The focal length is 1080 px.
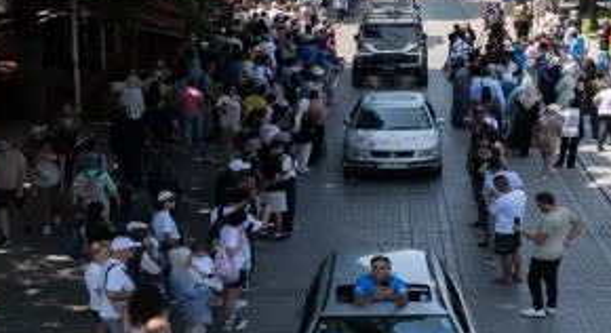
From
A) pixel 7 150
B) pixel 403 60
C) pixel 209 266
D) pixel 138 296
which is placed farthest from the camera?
pixel 403 60

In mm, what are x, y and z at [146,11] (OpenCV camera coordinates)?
(-3812, -3728, 26396)

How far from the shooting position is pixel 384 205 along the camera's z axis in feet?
55.6

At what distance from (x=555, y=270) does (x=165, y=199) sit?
14.3ft

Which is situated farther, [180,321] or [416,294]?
[180,321]

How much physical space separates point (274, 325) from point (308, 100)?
8.34 metres

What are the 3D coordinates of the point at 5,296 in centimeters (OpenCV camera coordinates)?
(-352, 152, 1299)

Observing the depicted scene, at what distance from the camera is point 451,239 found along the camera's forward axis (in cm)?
1507

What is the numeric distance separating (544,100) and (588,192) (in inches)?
200

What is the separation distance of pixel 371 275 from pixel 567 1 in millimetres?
42792

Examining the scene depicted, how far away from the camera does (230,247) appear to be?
38.2 feet

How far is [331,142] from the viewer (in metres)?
22.4

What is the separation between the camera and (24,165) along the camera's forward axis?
14.9 metres

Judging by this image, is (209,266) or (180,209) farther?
(180,209)

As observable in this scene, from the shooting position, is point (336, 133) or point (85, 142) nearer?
point (85, 142)

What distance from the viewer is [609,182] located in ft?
59.3

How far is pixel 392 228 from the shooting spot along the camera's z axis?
616 inches

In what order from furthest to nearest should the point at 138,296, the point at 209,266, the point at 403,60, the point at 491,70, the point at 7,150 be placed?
the point at 403,60 → the point at 491,70 → the point at 7,150 → the point at 209,266 → the point at 138,296

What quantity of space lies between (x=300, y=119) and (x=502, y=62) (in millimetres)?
6165

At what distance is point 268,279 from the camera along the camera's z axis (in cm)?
1364

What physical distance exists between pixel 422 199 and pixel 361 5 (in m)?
39.1

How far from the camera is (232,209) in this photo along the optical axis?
12039 millimetres

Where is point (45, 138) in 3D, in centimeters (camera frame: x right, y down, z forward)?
(-390, -43, 1658)
